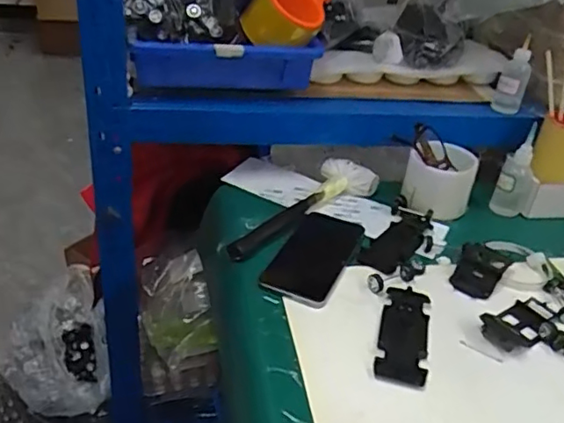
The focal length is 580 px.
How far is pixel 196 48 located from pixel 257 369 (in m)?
0.395

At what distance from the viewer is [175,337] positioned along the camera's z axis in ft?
2.863

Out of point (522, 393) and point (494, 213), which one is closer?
point (522, 393)

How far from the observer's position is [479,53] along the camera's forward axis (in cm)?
90.8

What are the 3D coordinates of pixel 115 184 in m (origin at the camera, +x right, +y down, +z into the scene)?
(-0.217, -0.035, 0.751)

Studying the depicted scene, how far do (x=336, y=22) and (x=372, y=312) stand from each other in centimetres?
45.3

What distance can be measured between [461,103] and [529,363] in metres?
0.421

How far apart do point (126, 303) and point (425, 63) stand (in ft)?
1.898

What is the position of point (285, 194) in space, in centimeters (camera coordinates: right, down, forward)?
(0.4, -2.3, 77.1)

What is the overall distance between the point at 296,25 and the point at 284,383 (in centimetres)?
45.0

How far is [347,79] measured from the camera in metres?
0.836

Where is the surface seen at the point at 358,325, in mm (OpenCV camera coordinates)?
(76, 112, 568)

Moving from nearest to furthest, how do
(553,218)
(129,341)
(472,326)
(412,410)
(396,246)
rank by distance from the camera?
1. (412,410)
2. (472,326)
3. (396,246)
4. (553,218)
5. (129,341)

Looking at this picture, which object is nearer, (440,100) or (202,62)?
(202,62)

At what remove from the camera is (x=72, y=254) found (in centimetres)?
149.2

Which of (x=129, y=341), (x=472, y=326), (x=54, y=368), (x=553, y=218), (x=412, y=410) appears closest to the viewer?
(x=412, y=410)

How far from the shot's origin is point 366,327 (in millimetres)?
566

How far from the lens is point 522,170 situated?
763 mm

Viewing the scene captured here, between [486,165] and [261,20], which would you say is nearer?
[261,20]

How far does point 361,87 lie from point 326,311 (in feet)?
1.272

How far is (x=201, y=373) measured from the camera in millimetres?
999

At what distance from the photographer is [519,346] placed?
0.570m

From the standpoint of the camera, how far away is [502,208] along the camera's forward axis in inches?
31.26
